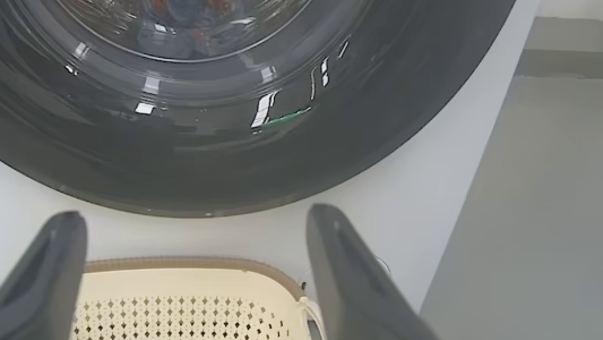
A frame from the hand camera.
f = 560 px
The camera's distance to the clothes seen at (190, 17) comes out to 45 cm.
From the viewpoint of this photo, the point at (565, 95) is 134 cm away.
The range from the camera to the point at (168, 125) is 44 cm.
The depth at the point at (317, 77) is 45 cm.
